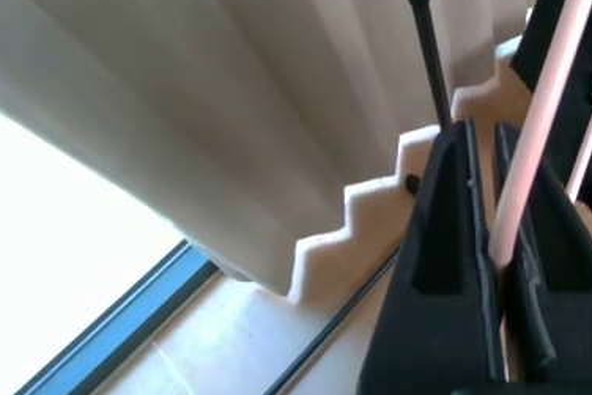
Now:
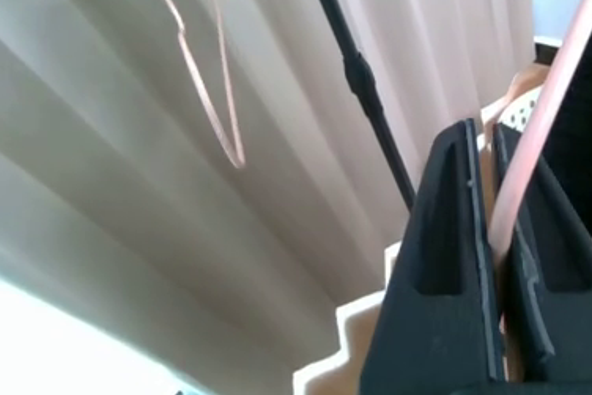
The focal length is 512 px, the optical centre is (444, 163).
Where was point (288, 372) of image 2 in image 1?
[292, 239]
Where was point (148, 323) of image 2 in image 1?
[155, 176]
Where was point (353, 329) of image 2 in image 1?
[358, 210]
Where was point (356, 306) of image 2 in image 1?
[364, 186]
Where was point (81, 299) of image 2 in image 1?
[86, 144]
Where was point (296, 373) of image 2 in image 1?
[300, 241]
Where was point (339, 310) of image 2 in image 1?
[347, 189]
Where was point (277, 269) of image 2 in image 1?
[291, 142]
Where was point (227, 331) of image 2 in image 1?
[234, 194]
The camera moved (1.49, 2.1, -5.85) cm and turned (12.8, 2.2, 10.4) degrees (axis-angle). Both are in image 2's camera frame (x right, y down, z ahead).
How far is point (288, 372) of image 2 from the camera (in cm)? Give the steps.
In image 1: (292, 239)
Lens distortion: small
With the camera's turn undone = (292, 239) rotated by (-12.8, -2.2, -10.4) degrees = (288, 394)
Parallax in y = 394 - 372 = 22 px
Pixels from centre = 394 - 163 = 231 px
Depth = (focal length × move down - pixels from centre × move ahead) / parallax = (512 × 2.1 - 231 × (-5.85)) / 22 = (1075.2 - (-1351.35)) / 22 = 2426.55 / 22 = 110.3 cm
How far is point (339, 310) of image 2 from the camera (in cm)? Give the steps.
In image 1: (347, 189)
Lens distortion: small
With the camera's turn undone = (347, 189) rotated by (-12.8, -2.2, -10.4) degrees = (339, 327)
Parallax in y = 327 - 310 = 17 px
Pixels from centre = 327 - 163 = 164 px
Depth = (focal length × move down - pixels from centre × move ahead) / parallax = (512 × 2.1 - 164 × (-5.85)) / 17 = (1075.2 - (-959.4)) / 17 = 2034.6 / 17 = 119.7 cm
